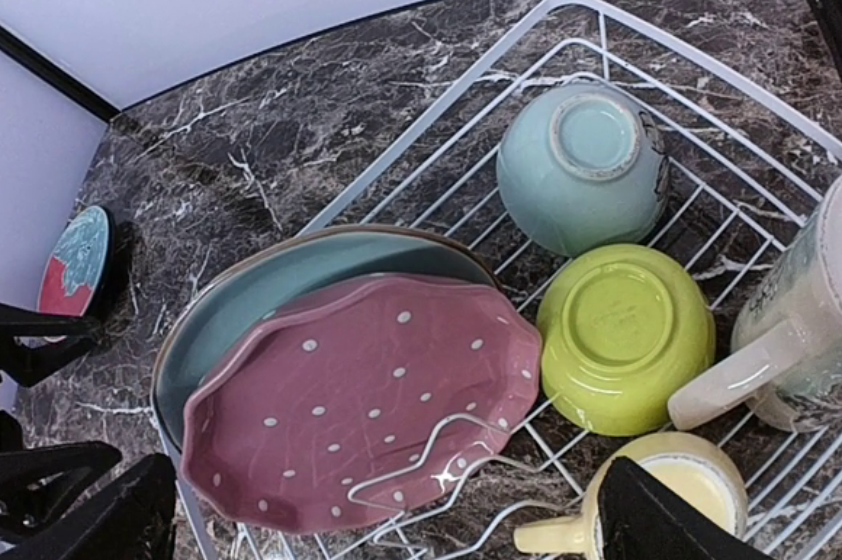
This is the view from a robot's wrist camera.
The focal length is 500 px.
what side of the gripper is the yellow mug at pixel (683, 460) on, horizontally speaking, in this image?
Right
Looking from the gripper camera, is the lime-green bowl at pixel (624, 319) or the pink dotted plate at pixel (324, 402) the one farther from the fingertips?
The lime-green bowl
The pink dotted plate at pixel (324, 402) stays put; to reach it, must the yellow mug move farther from the camera or closer to it?
Farther
Which direction in the image, down or up, should the yellow mug be moved toward the lime-green bowl at pixel (624, 319)?
Up
